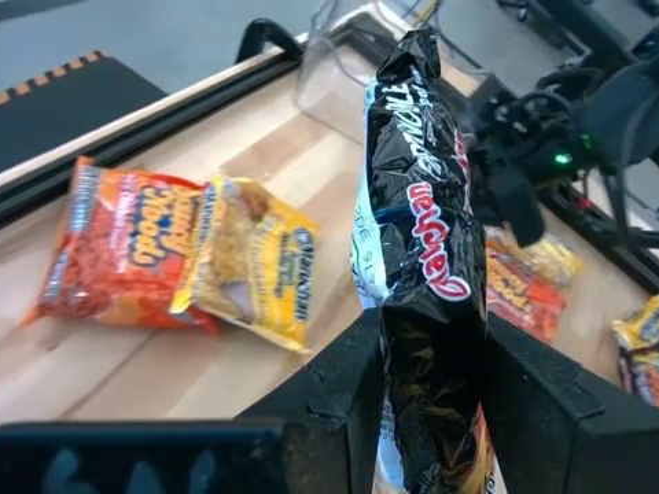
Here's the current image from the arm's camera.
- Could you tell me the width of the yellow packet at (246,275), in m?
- 0.103 m
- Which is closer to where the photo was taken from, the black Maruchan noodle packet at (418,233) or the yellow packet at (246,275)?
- the black Maruchan noodle packet
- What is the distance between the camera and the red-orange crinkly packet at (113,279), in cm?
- 31.2 cm
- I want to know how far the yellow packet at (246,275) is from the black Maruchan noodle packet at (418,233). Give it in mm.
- 274 mm
